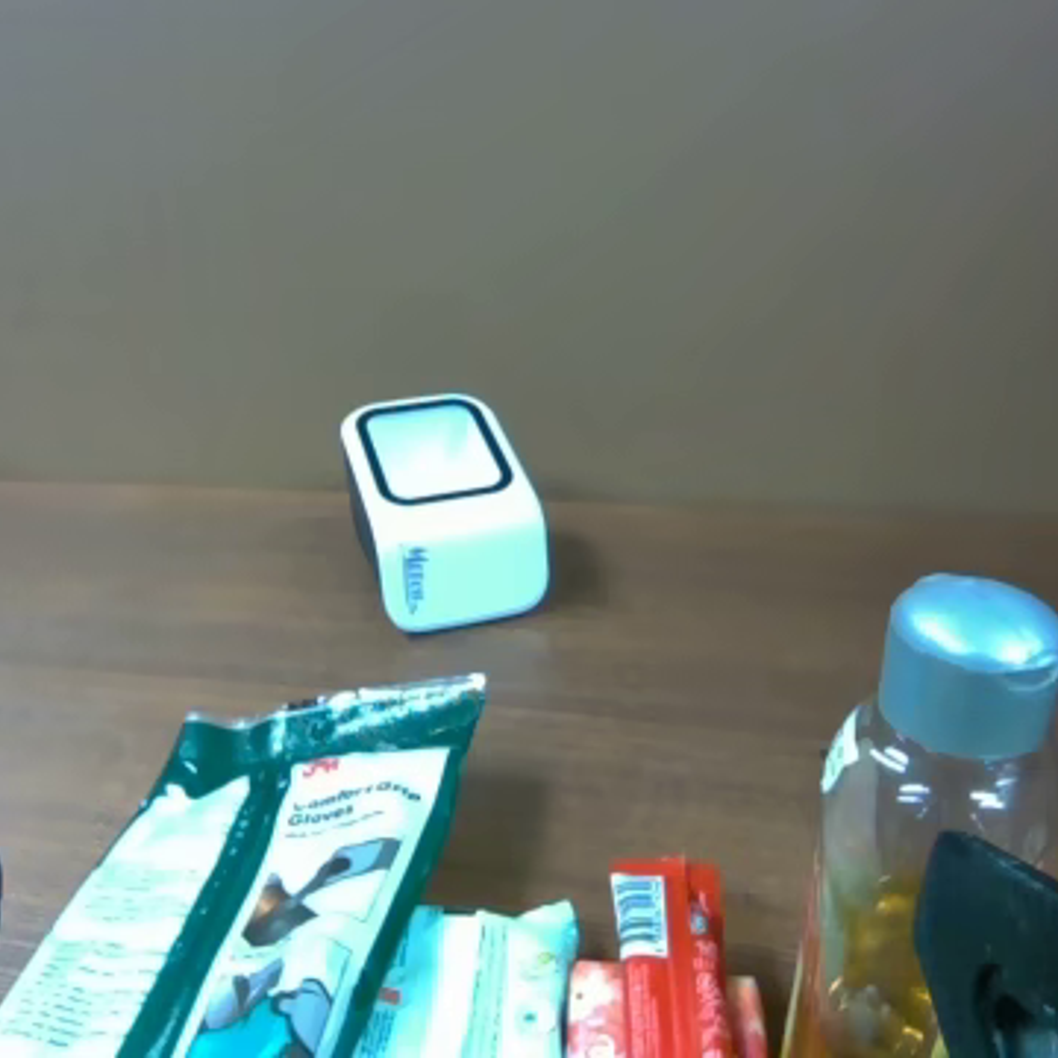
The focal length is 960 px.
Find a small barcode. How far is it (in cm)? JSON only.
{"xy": [633, 886], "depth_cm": 29.0}
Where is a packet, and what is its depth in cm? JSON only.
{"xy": [216, 950], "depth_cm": 29.2}
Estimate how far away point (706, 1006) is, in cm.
25.2
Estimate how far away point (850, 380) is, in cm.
56.7
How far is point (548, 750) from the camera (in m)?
0.401
